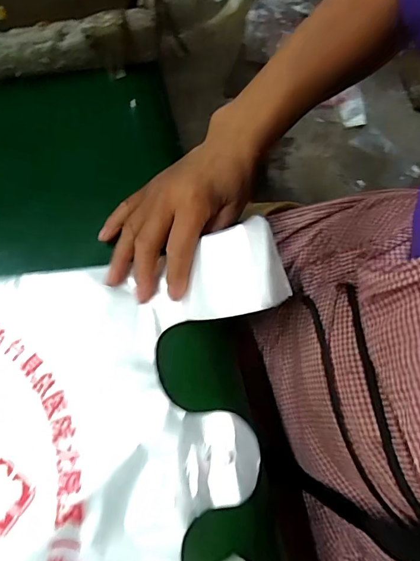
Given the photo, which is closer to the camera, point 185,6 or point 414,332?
point 414,332

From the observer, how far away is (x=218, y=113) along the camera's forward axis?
1.088 ft

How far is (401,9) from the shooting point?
305mm

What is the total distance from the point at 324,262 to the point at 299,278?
3.8cm

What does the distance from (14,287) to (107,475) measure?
15.8 cm

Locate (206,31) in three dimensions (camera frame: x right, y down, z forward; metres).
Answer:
(-0.011, -0.439, 0.698)

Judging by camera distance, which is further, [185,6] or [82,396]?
[185,6]

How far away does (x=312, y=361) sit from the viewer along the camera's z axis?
0.382m

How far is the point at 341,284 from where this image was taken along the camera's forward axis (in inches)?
14.59

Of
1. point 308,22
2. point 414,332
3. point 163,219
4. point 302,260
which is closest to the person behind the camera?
point 414,332

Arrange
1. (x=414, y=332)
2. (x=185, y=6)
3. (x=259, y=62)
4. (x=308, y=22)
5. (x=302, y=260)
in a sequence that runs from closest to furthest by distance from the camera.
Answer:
(x=414, y=332)
(x=308, y=22)
(x=302, y=260)
(x=185, y=6)
(x=259, y=62)

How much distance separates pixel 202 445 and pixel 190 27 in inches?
25.93

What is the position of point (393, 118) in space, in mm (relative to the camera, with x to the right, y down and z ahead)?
(496, -459, 1197)

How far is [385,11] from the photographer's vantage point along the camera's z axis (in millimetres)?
312

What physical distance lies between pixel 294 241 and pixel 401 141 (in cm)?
91.1

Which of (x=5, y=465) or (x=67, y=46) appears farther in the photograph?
(x=67, y=46)

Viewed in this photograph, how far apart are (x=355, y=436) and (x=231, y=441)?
0.105m

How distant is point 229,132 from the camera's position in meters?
0.320

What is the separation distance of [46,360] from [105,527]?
119 mm

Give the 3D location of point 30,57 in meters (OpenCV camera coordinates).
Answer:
(-0.170, -0.211, 0.352)

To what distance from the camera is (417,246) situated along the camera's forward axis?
0.250 metres

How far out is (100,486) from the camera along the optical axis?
0.281 meters

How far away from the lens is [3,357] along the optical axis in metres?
0.301
